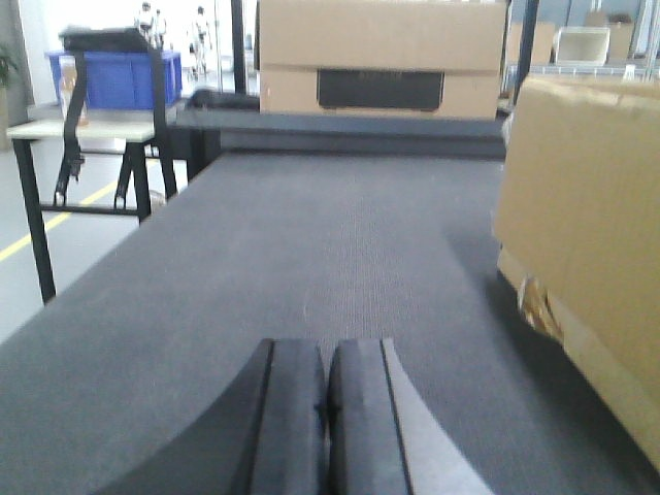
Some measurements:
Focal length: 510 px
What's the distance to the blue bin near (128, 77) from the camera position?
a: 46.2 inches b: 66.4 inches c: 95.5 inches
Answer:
b
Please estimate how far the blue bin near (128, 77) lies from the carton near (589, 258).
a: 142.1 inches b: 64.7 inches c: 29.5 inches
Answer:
b
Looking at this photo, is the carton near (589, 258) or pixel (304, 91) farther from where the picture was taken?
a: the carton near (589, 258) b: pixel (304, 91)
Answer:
b
